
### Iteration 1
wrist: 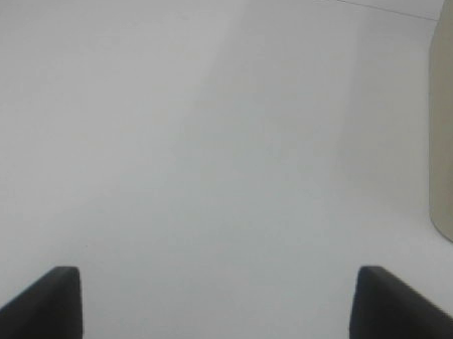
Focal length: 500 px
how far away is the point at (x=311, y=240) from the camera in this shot 0.427 m
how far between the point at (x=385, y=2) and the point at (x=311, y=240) 0.406 m
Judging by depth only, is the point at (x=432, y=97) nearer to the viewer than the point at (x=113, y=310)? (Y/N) N
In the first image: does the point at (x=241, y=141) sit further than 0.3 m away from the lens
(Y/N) Y
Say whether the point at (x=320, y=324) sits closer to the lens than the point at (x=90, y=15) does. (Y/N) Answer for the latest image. Y

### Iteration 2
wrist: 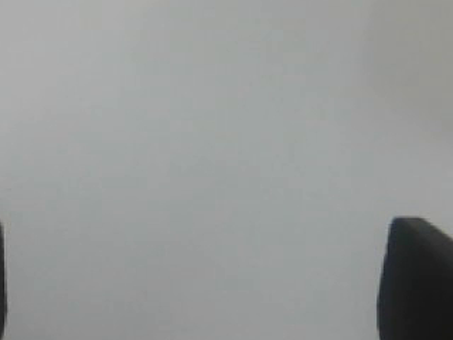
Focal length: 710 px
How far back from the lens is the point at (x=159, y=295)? 0.383 m
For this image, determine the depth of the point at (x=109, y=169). 0.422 m

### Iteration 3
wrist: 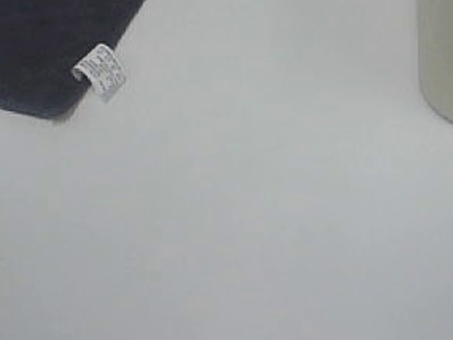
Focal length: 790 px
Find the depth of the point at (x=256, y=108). 0.442 m
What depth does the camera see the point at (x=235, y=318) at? 0.377 m
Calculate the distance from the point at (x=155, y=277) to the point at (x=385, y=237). 0.118 m
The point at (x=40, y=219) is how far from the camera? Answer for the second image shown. 0.400 m
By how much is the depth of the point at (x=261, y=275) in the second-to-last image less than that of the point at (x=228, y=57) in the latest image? 0.064 m
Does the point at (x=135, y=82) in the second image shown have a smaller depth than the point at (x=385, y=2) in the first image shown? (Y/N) Y
